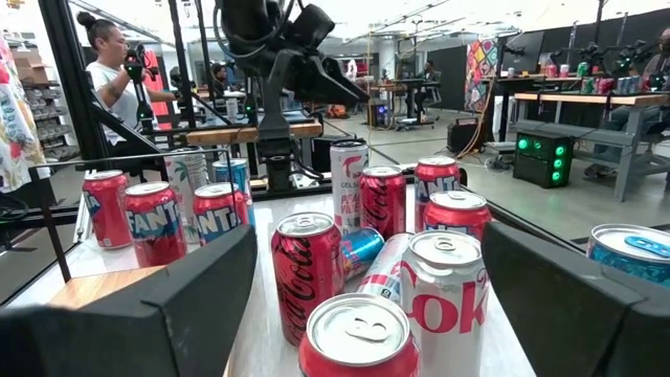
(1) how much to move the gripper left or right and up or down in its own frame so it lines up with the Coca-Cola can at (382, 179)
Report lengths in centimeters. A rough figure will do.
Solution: To center the Coca-Cola can at (382, 179) on the tool axis, the gripper moves 5 cm to the right and 9 cm down.
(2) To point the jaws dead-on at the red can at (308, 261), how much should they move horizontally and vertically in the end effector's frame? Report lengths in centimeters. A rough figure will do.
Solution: The in-plane displacement from the gripper axis to the red can at (308, 261) amounts to 3 cm to the left and 10 cm down.
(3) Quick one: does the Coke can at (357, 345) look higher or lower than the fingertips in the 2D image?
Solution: In the 2D image, the Coke can at (357, 345) appears lower than the fingertips.
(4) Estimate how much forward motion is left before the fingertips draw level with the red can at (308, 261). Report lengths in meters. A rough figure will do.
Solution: About 0.15 m.
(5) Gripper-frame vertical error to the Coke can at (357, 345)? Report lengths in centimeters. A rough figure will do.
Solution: The up/down offset of the Coke can at (357, 345) from the tool axis, in the end effector's frame, is 8 cm down.
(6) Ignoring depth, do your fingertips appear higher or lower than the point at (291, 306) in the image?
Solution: In the image, the fingertips appear higher than the point at (291, 306).
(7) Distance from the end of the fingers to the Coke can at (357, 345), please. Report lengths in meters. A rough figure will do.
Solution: Around 0.08 m to the Coke can at (357, 345).
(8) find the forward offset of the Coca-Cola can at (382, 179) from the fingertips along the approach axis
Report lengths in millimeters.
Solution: About 311 mm, forward only.
